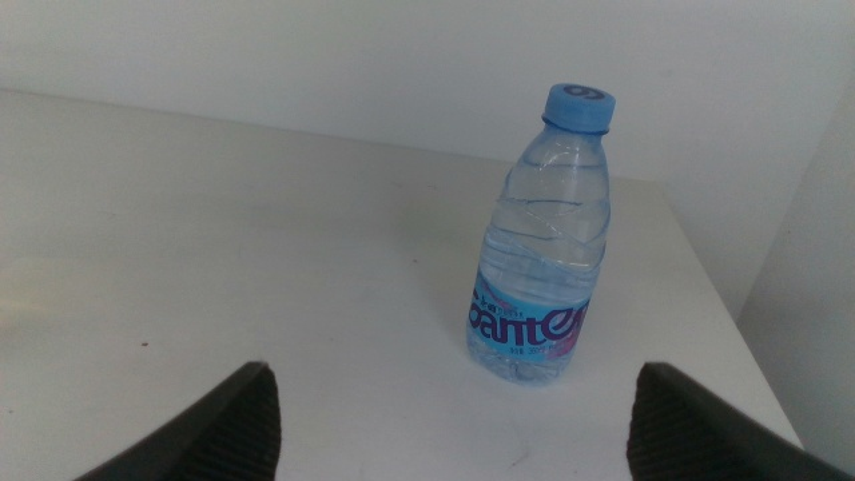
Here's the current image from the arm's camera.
Question: What's the grasp width for the bottle at (544, 235)?
[A] 0.06 meters
[B] 0.01 meters
[C] 0.13 meters
[D] 0.03 meters
Answer: A

